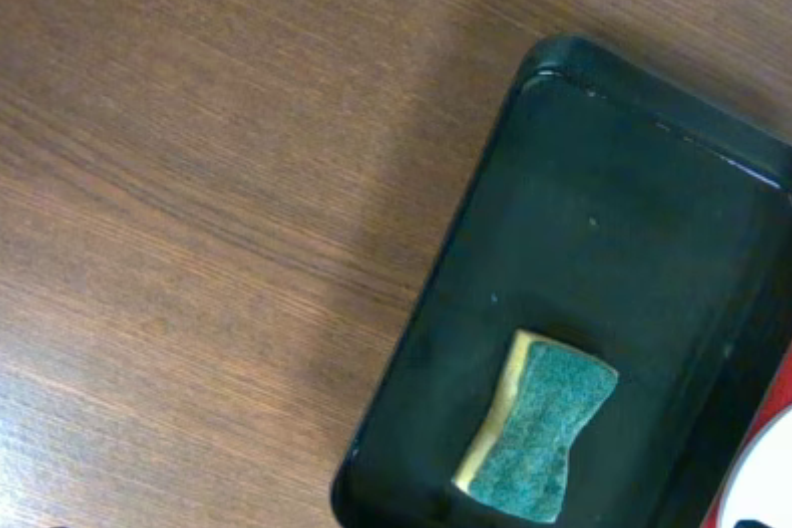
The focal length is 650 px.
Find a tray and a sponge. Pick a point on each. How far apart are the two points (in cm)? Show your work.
Tray: at (650, 225), depth ≈ 36.1 cm
Sponge: at (556, 386), depth ≈ 33.7 cm
Difference across the image ≈ 10.5 cm
Depth difference = 36.1 - 33.7 = 2.4 cm
Distance = √(difference across the image² + depth difference²) = √(10.5² + 2.4²) = 10.8 cm
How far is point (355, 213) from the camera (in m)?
0.353
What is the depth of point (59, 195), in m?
0.342
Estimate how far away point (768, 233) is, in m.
0.364
